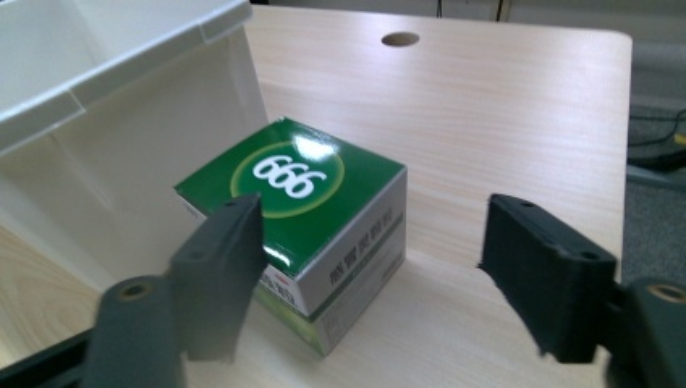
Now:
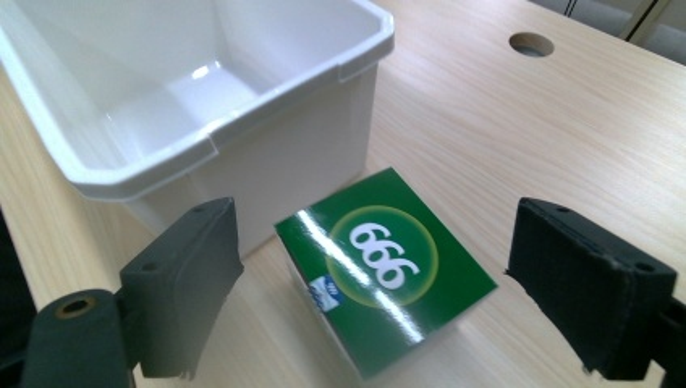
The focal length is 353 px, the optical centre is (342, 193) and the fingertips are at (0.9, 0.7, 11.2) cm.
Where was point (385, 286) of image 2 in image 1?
[295, 197]
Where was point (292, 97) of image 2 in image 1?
[158, 57]
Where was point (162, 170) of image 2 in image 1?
[17, 126]
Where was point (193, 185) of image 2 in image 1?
[67, 157]
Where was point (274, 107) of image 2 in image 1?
[140, 67]
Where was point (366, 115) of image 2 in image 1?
[250, 80]
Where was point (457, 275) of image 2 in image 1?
[365, 170]
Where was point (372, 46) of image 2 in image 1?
[230, 8]
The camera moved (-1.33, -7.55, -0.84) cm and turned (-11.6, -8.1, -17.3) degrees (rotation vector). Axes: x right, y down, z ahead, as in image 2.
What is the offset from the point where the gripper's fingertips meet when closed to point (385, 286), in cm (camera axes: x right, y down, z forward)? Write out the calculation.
In image 1: (295, 197)
Lens distortion: small
Corrected for the turn = (295, 197) rotated by (11.6, 8.1, 17.3) degrees = (356, 119)
Disparity in y = 119 - 286 = -167 px
Pixels from centre = 119 - 193 = -74 px
Depth = (focal length * move down - pixels from centre * move ahead) / disparity = (353 * (-7.55) - (-74) * (-0.84)) / (-167) = (-2665.15 - 62.16) / (-167) = -2727.31 / (-167) = 16.3 cm
Right of the camera = (x - centre x) * depth / focal length = (385 - 342) * 16.3 / 353 = 2.0 cm
Down from the camera = (y - centre y) * depth / focal length = (286 - 193) * 16.3 / 353 = 4.3 cm
Offset = (right, down, depth) - fingertips = (2.0, 4.3, 16.3) - (0.9, 0.7, 11.2) = (1.1, 3.6, 5.1) cm
Would closing now pinch that exact spot? no
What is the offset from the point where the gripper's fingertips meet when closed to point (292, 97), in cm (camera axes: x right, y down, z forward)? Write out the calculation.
In image 1: (158, 57)
Lens distortion: small
Corrected for the turn = (158, 57) rotated by (11.6, 8.1, 17.3) degrees = (261, -68)
Disparity in y = -68 - 97 = -165 px
Pixels from centre = -68 - 193 = -261 px
Depth = (focal length * move down - pixels from centre * move ahead) / disparity = (353 * (-7.55) - (-261) * (-0.84)) / (-165) = (-2665.15 - 219.24) / (-165) = -2884.39 / (-165) = 17.5 cm
Right of the camera = (x - centre x) * depth / focal length = (292 - 342) * 17.5 / 353 = -2.5 cm
Down from the camera = (y - centre y) * depth / focal length = (97 - 193) * 17.5 / 353 = -4.8 cm
Offset = (right, down, depth) - fingertips = (-2.5, -4.8, 17.5) - (0.9, 0.7, 11.2) = (-3.4, -5.5, 6.3) cm
Would closing now pinch that exact spot? no
